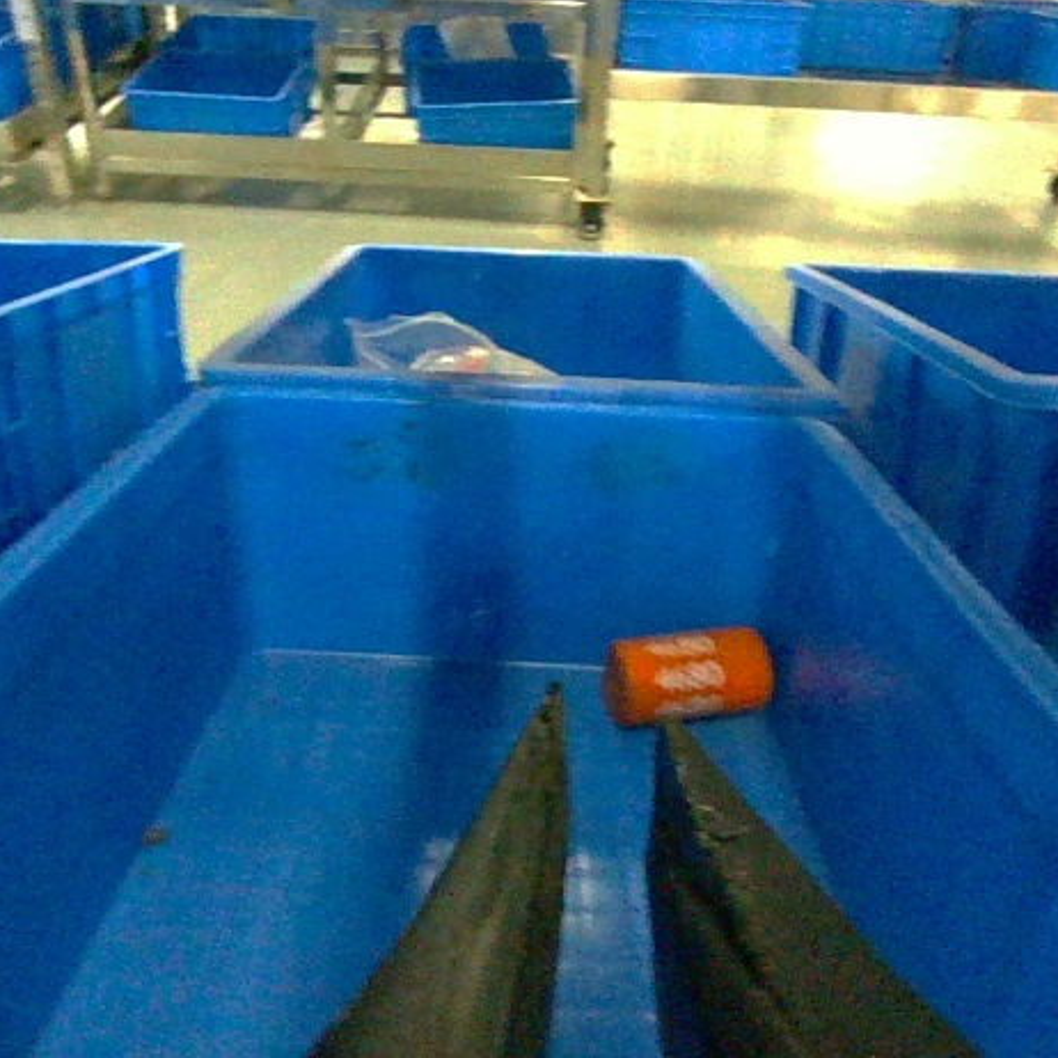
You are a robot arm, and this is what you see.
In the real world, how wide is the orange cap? Roughly 4.6 centimetres
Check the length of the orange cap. Roughly 8.6 centimetres
